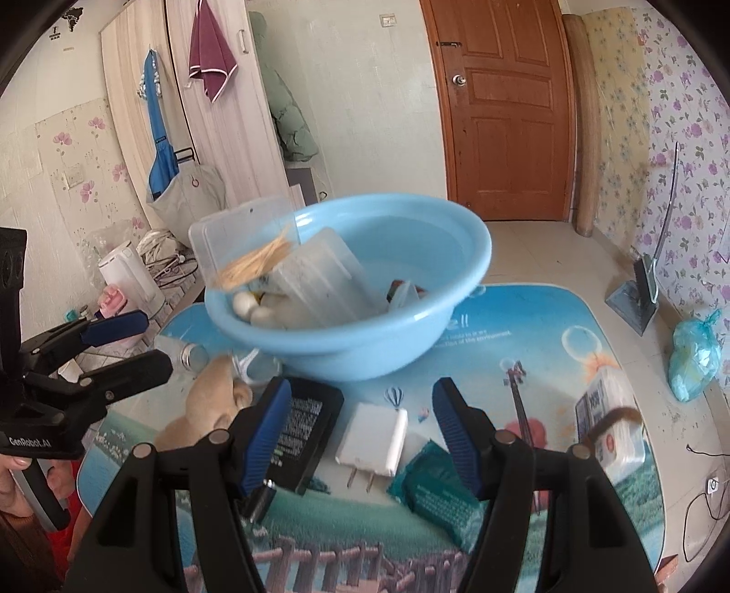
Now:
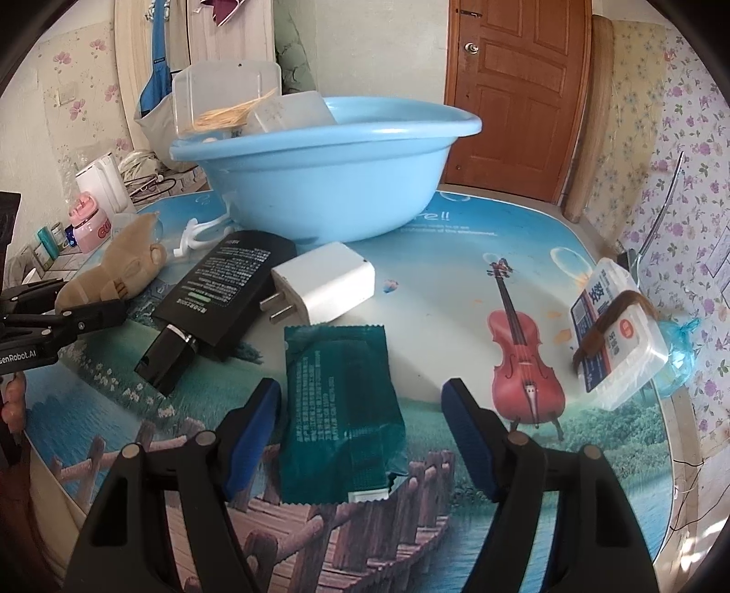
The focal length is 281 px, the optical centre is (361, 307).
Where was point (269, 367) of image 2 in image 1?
[338, 496]
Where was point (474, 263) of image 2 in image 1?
[492, 374]
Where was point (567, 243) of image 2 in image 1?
[577, 317]
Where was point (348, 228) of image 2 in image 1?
[382, 369]
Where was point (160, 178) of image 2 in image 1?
[182, 259]
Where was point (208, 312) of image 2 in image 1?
[284, 464]
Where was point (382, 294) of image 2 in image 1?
[417, 424]
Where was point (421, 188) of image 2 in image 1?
[441, 321]
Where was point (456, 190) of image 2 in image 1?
hidden
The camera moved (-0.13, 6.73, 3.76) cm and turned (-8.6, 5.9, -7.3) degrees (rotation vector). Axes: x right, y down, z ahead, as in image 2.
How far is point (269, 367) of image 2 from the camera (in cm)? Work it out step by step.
Match in image 1: (338, 496)
Lens distortion: too large to triangulate
Depth by eye ≈ 13.2 cm
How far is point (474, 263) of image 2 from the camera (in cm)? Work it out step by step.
Match in image 1: (492, 374)
Lens distortion: too large to triangulate
Depth by eye ≈ 18.9 cm
